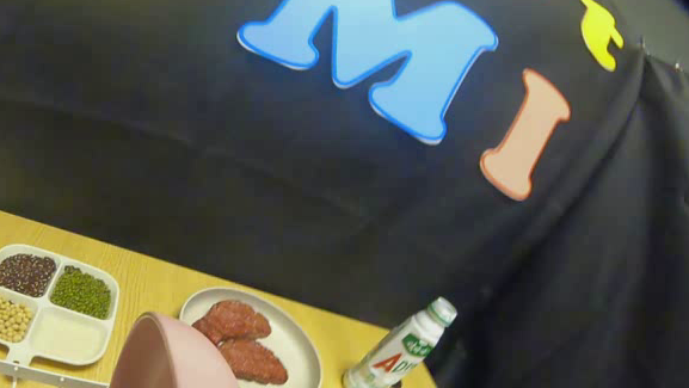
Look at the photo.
distance from camera to point (42, 78) (centimeters):
37.9
point (447, 197) depth estimate (centimeters):
71.6
distance from point (509, 363) to point (135, 295) (centimeters):
84.4
